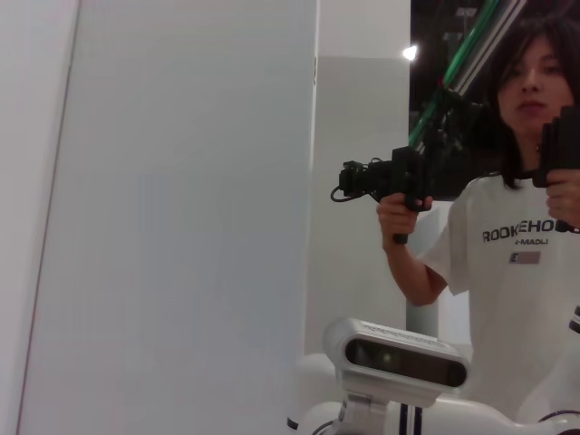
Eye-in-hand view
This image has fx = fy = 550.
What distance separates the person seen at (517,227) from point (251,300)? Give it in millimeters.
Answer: Best guess: 556 mm.
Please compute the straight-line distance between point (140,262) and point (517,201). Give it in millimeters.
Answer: I get 703 mm.
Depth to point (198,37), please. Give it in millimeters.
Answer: About 855 mm from the camera.
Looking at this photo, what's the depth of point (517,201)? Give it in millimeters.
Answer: Point (517,201) sits about 1052 mm away.
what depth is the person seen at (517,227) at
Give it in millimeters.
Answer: I'd say 1044 mm.
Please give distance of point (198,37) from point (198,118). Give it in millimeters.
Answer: 131 mm or so.
